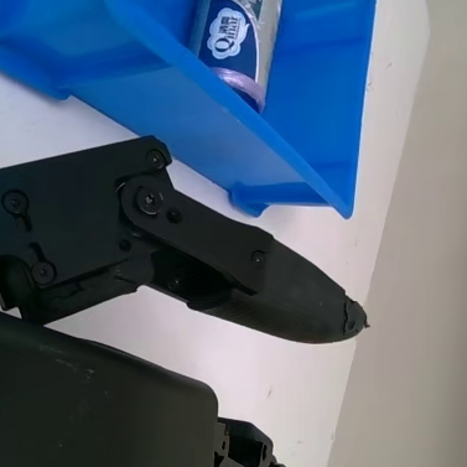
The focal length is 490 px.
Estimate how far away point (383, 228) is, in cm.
57.4
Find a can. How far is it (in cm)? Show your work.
Position in the image: (239, 4)
Opposite edges: (194, 23), (275, 38)
Span in pixels = √((275 − 194)² + (38 − 23)²) = 82 px
Actual span ≈ 4.4 cm
Distance from the camera = focal length × actual span ÷ span in pixels = 490 × 4.4 ÷ 82 = 26.3 cm
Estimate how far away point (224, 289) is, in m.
0.096
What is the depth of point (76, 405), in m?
0.068
